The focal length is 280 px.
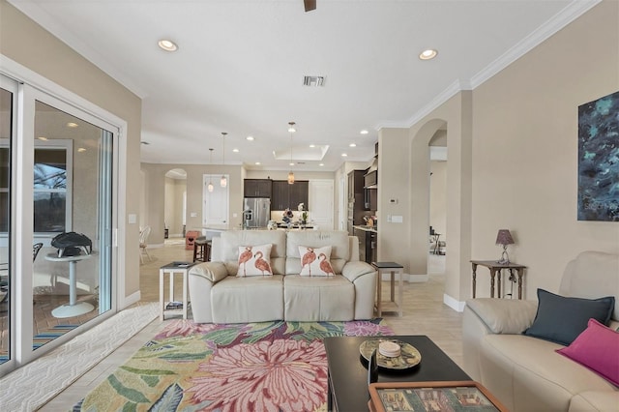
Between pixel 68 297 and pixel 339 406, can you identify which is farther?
pixel 68 297

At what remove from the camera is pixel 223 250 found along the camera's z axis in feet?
11.8

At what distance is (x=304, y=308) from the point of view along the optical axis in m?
3.06

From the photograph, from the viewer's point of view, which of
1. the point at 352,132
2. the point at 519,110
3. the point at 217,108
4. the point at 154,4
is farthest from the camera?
the point at 352,132

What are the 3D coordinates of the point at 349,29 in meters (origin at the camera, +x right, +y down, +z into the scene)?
(0.35, -1.55, 2.43)

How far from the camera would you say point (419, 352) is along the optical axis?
1.62 meters

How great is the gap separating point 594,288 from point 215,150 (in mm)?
7379

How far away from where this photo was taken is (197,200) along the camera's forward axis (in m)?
8.93

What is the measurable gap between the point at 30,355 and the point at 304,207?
27.1 ft

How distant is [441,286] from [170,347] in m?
4.17

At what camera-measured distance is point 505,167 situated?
294cm

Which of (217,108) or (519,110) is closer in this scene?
(519,110)

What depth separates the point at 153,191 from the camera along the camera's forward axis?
28.8ft

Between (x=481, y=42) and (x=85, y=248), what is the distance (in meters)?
4.54

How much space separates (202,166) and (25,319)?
7228 mm

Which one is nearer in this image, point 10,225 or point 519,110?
point 10,225

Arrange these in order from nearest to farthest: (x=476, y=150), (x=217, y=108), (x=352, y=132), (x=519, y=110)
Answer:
(x=519, y=110), (x=476, y=150), (x=217, y=108), (x=352, y=132)

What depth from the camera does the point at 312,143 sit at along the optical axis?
6.59 metres

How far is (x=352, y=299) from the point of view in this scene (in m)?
3.09

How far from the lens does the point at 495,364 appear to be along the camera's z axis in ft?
5.43

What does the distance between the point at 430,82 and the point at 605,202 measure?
86.9 inches

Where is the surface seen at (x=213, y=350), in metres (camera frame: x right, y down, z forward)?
(-0.86, 1.30, 2.48)

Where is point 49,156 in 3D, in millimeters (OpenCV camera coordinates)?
(-2379, -456, 2537)
